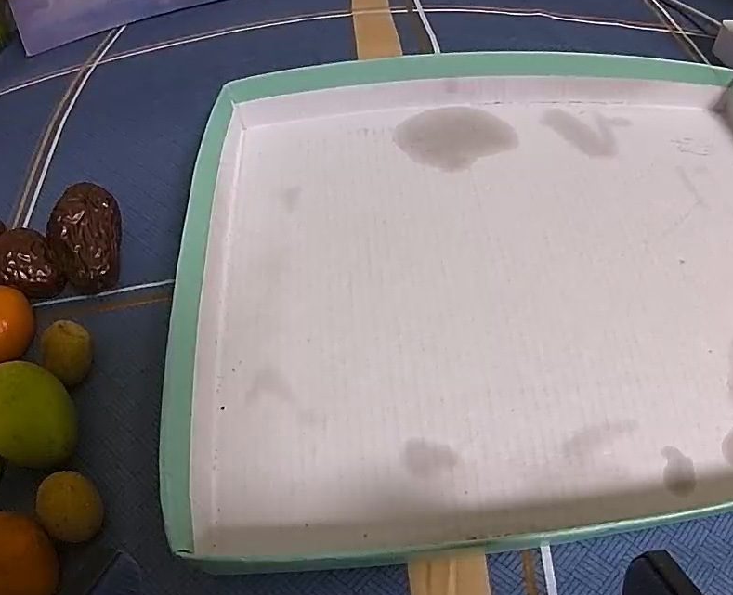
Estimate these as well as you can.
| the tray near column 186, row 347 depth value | 195 mm |
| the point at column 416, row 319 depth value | 217 mm |
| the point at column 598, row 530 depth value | 140 mm |
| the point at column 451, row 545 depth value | 143 mm |
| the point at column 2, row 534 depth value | 155 mm |
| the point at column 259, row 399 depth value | 204 mm |
